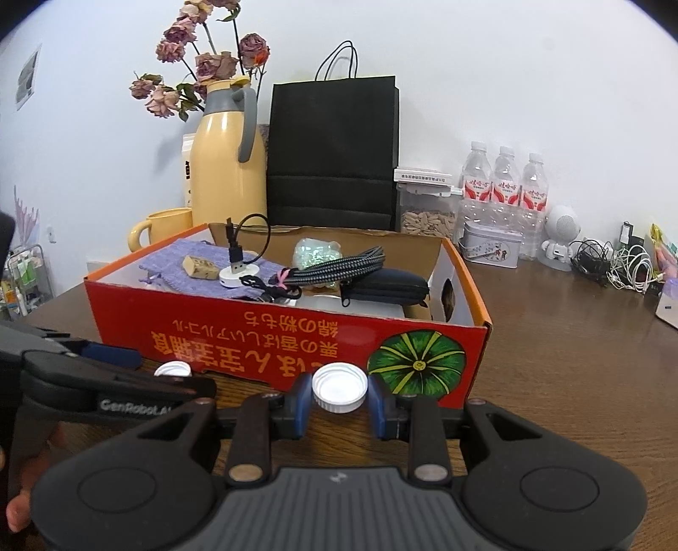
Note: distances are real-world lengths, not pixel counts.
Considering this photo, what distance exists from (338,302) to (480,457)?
0.621 ft

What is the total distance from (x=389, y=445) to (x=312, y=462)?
0.05 metres

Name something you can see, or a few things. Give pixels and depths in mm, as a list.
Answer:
- black bag [333, 157]: 546 mm
- yellow thermos [225, 170]: 458 mm

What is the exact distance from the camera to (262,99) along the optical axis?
0.62 m

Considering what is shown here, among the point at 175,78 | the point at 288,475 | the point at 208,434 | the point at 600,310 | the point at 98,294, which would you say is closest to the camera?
the point at 288,475

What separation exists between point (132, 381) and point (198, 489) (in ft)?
0.35

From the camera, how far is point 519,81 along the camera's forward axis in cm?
45.9

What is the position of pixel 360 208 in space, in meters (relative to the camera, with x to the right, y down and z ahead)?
(0.038, -0.181, 0.567)

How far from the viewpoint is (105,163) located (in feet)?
2.65

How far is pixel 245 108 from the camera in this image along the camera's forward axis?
39.8cm

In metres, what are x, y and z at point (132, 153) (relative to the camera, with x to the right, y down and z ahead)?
(-0.672, -0.493, 0.768)

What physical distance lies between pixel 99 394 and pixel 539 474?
0.543ft

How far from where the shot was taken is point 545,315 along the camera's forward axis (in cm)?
34.3

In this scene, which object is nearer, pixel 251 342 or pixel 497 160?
pixel 251 342

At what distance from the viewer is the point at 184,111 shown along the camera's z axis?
510 millimetres

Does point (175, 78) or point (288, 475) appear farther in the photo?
point (175, 78)

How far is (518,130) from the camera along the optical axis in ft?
1.68

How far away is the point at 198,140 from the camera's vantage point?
448 millimetres
